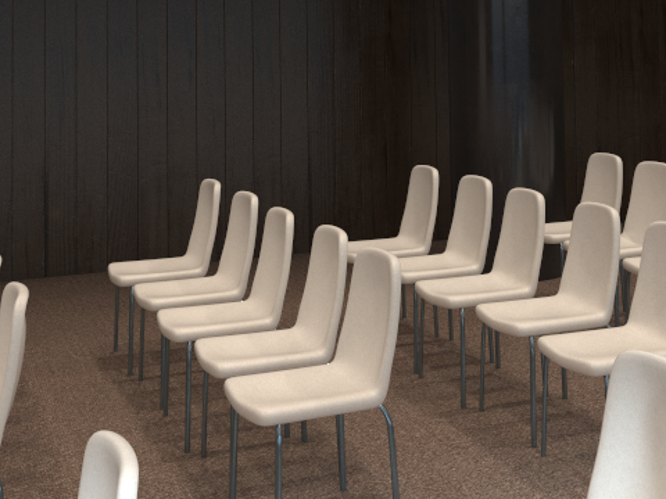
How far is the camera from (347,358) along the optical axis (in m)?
4.55

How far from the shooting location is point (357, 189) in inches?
377

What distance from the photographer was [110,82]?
8817 mm

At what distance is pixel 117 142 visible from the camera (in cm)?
890

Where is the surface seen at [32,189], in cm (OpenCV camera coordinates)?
(-208, -43, 877)

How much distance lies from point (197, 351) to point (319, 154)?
4652 millimetres

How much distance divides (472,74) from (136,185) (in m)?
2.60

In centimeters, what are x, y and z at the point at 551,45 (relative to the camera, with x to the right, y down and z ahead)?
(146, -134, 803)

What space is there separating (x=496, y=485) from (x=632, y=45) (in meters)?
6.35

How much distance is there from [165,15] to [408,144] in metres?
2.17

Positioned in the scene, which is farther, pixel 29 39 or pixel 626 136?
pixel 626 136

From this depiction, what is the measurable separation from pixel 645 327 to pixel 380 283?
1178mm

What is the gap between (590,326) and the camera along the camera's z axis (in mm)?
5159

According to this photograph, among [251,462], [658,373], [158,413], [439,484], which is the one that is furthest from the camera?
[158,413]

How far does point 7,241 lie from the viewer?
878 centimetres

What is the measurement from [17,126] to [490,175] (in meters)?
3.29

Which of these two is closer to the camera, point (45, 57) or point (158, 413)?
point (158, 413)

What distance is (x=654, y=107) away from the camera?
1038 cm

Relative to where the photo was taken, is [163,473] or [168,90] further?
[168,90]

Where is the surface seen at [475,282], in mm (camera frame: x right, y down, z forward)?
(682, 153, 5979)

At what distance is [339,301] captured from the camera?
15.6ft

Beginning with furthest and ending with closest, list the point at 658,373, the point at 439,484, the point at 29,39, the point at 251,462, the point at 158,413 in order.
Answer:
the point at 29,39, the point at 158,413, the point at 251,462, the point at 439,484, the point at 658,373

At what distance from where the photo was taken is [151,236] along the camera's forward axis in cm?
910
